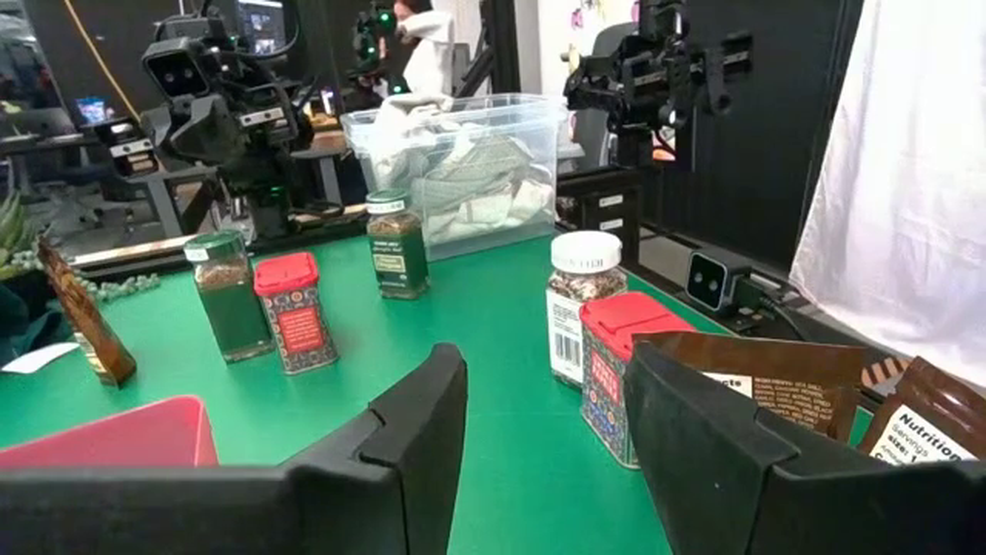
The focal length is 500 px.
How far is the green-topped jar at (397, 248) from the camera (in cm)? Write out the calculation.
Real size ≈ 12.3 cm
Endpoints: (389, 190), (404, 298)
Apparent size = √((404 - 389)² + (298 - 190)²) = 109 px
Distance = focal length × real size / apparent size = 500 × 12.3 / 109 = 56.4 cm
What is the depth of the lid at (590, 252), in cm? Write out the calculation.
Real size ≈ 4.7 cm
Endpoints: (552, 252), (620, 252)
Apparent size = 620 - 552 = 68 px
Distance = focal length × real size / apparent size = 500 × 4.7 / 68 = 34.6 cm
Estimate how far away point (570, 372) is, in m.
0.384
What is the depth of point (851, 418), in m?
0.173
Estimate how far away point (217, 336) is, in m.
0.477
